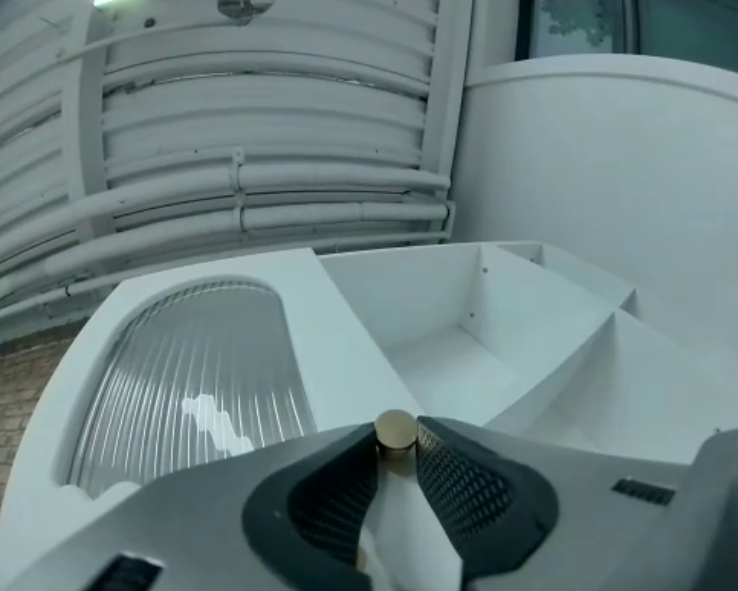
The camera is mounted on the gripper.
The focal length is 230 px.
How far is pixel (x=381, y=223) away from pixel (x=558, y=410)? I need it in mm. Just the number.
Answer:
1012
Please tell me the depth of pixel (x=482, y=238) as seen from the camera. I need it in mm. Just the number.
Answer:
1171
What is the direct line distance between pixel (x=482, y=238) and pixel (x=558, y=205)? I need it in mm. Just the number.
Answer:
457
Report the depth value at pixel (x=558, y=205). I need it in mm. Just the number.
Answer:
750
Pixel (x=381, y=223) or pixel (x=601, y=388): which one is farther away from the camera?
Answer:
pixel (x=381, y=223)
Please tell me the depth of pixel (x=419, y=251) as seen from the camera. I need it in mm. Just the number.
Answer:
438
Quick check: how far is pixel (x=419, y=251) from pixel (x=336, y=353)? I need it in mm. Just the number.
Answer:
329
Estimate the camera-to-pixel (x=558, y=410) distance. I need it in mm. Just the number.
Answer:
341
